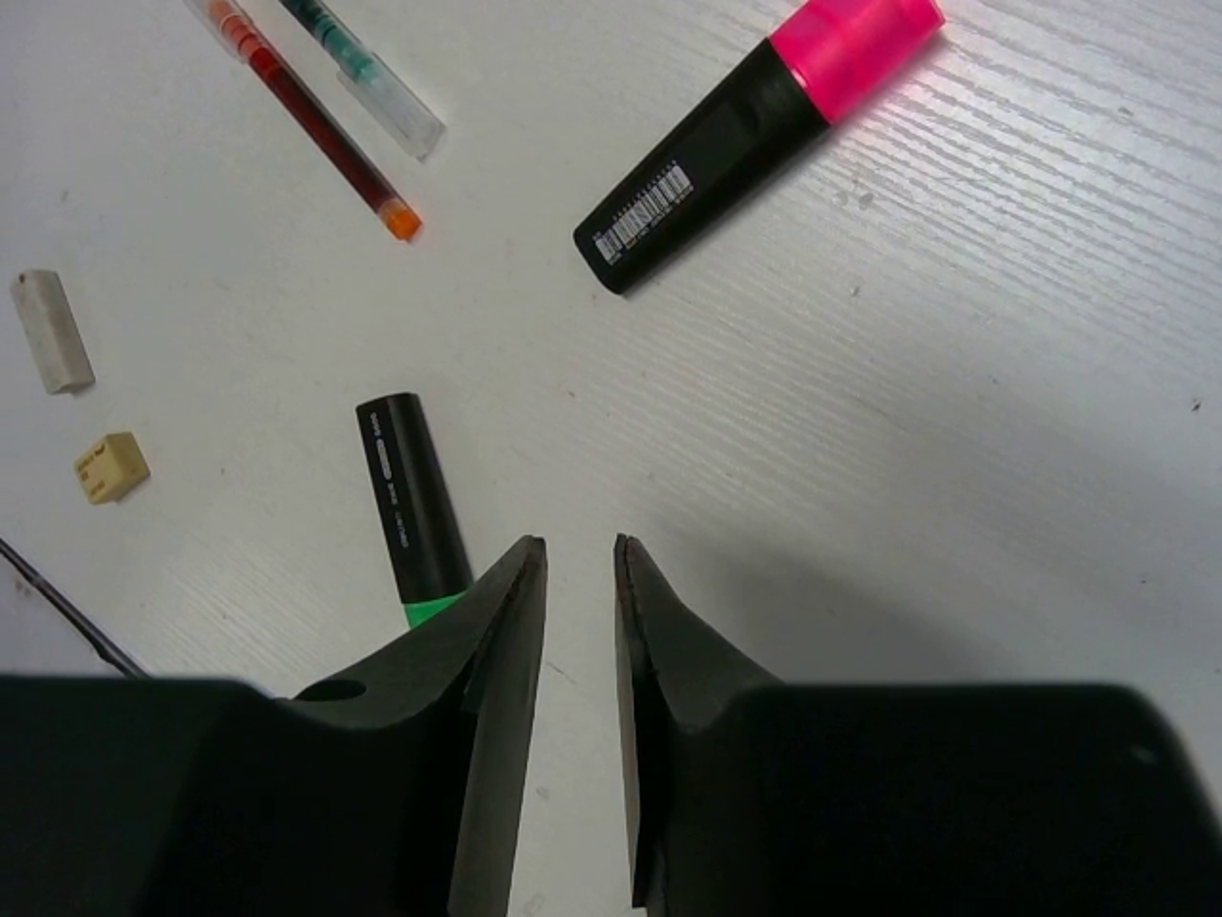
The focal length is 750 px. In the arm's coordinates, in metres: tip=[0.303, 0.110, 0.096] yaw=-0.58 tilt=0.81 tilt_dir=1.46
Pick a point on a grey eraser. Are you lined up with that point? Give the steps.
Grey eraser: pixel (41, 297)
Where the gripper would land if lowered vertically: (711, 480)
Error right in the picture ≈ -0.320 m
Error up in the picture ≈ 0.057 m
Picture right, in the arm's axes = (cos(yaw), sin(yaw)) = (cos(-0.58), sin(-0.58)) = (0.836, -0.548)
Picture up, in the arm's axes = (-sin(yaw), cos(yaw)) = (0.548, 0.836)
Move = error right · picture right + error up · picture up = -0.320 · (0.836, -0.548) + 0.057 · (0.548, 0.836) = (-0.236, 0.223) m
Target = tip + move = (0.303, 0.110) + (-0.236, 0.223) = (0.067, 0.333) m
Distance to move = √((-0.236)² + 0.223²) = 0.325 m
Lined up (within 0.02 m)? 0.325 ≥ 0.02, so no
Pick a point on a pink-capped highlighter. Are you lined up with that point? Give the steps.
Pink-capped highlighter: pixel (837, 48)
Where the gripper would land if lowered vertically: (711, 480)
Error right in the picture ≈ 0.033 m
Error up in the picture ≈ 0.110 m
Picture right, in the arm's axes = (cos(yaw), sin(yaw)) = (cos(-0.58), sin(-0.58)) = (0.836, -0.548)
Picture up, in the arm's axes = (-sin(yaw), cos(yaw)) = (0.548, 0.836)
Move = error right · picture right + error up · picture up = 0.033 · (0.836, -0.548) + 0.110 · (0.548, 0.836) = (0.088, 0.074) m
Target = tip + move = (0.303, 0.110) + (0.088, 0.074) = (0.391, 0.184) m
Distance to move = √(0.088² + 0.074²) = 0.115 m
Lined up (within 0.02 m)? 0.115 ≥ 0.02, so no
